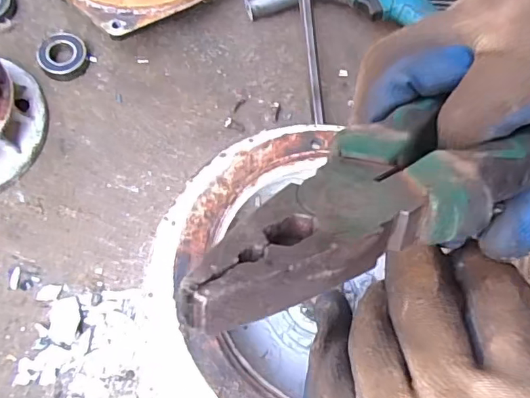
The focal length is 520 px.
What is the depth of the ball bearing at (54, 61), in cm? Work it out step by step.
Opposite edges: (36, 55), (89, 55)
Real span ≈ 5.7 cm
Apparent span = 89 − 36 = 53 px
Depth = focal length × real span ÷ apparent span = 520 × 5.7 ÷ 53 = 55.9 cm
